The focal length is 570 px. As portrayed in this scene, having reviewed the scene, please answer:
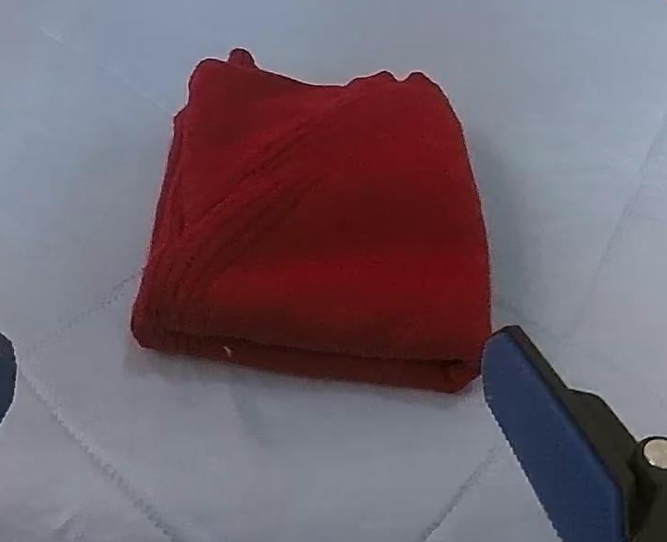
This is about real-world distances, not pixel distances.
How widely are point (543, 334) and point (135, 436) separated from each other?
26.7 cm

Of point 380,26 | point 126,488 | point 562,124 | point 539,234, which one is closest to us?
point 126,488

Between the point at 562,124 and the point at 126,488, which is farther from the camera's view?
the point at 562,124

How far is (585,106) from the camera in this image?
576mm

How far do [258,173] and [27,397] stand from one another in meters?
0.198

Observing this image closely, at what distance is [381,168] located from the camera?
0.362 metres

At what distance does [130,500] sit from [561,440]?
0.248 meters

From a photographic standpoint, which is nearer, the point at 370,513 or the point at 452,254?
the point at 370,513

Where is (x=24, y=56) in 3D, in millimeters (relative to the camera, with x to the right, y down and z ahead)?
(-324, -220, 510)

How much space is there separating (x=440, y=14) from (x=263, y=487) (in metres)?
0.605

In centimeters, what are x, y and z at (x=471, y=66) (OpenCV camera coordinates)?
(15.8, -22.0, 59.6)

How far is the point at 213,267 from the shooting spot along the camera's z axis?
0.306m

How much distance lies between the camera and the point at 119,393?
1.013ft

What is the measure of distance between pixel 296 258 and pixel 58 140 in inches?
10.26

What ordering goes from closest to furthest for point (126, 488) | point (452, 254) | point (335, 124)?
point (126, 488), point (452, 254), point (335, 124)

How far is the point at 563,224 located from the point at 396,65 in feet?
0.833

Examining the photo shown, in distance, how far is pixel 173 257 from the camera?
1.003 feet

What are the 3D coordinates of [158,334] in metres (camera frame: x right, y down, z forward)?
(-0.099, 0.038, 0.319)

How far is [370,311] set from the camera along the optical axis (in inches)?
12.15

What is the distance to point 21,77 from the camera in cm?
48.7

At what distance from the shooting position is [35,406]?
11.50 inches

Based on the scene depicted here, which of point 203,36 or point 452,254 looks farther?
point 203,36

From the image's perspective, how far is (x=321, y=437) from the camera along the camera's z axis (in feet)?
1.024
